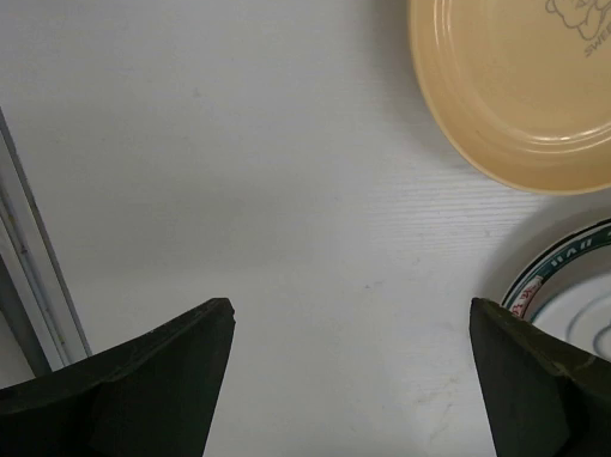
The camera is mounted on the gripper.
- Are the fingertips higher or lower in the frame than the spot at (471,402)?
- Higher.
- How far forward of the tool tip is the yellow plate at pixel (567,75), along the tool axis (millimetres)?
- 162 mm.
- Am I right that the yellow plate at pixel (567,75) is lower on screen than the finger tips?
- No.
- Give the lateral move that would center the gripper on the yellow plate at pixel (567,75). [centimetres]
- Right by 12.0 cm.
